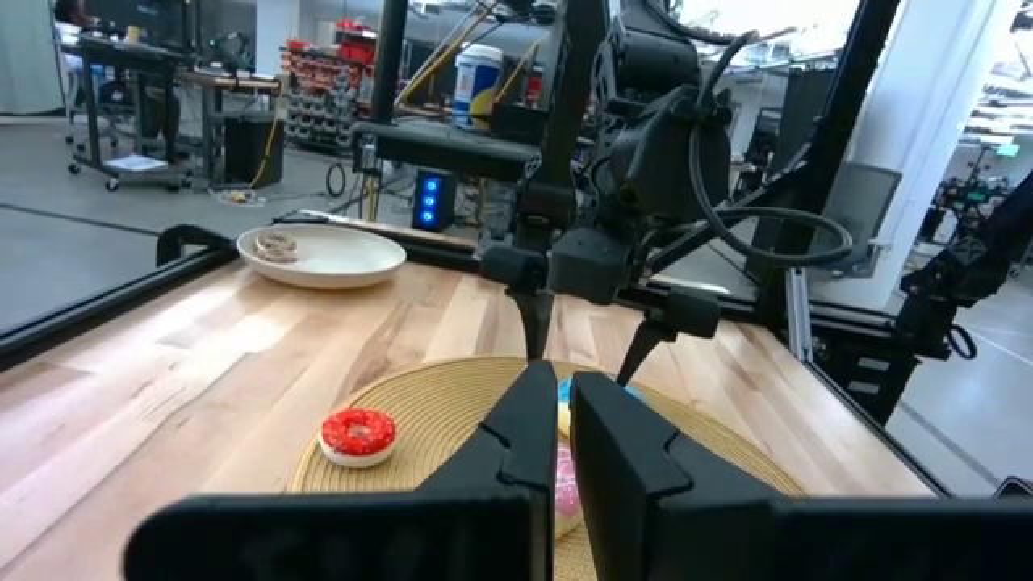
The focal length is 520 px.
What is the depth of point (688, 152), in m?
0.306
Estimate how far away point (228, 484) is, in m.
0.308
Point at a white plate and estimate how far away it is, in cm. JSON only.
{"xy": [349, 259], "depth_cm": 68.5}
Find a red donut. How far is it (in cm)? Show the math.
Pixel: (357, 434)
Opposite edges: (320, 438), (394, 438)
Apparent size = 394 - 320 = 74 px
Actual size ≈ 4.5 cm
Distance = focal length · actual size / apparent size = 520 · 4.5 / 74 = 31.6 cm
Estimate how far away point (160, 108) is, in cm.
350.7
